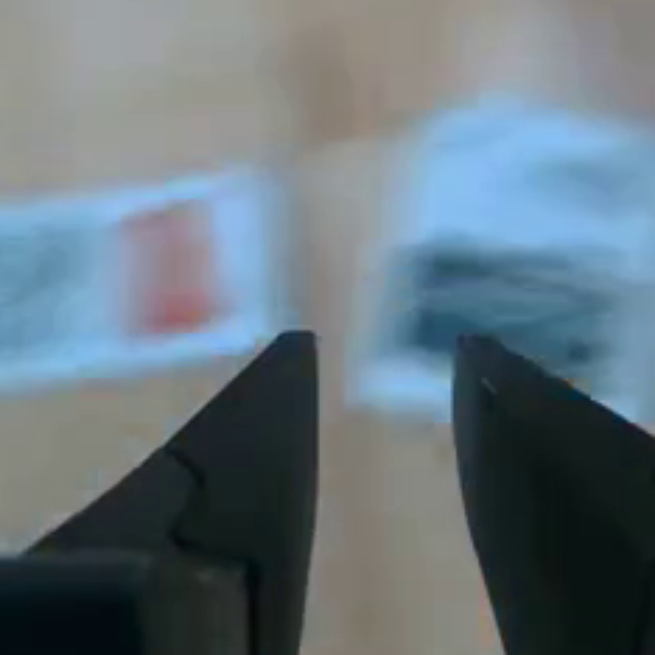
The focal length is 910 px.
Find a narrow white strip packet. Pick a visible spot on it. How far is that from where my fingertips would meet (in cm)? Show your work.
Where the fingertips would meet: pixel (391, 371), depth ≈ 10.9 cm
Narrow white strip packet: pixel (71, 289), depth ≈ 15.6 cm
Forward = object depth − fingertip depth = 15.6 − 10.9 = 4.7 cm
Right of the fingertips ≈ -5.0 cm
Down from the fingertips ≈ -0.6 cm
Total distance = √(forward² + right² + down²) = √(4.7² + (-5.0)² + (-0.6)²) = 6.9 cm
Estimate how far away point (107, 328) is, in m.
0.15
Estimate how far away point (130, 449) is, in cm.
15.3
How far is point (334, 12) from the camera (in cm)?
16.0
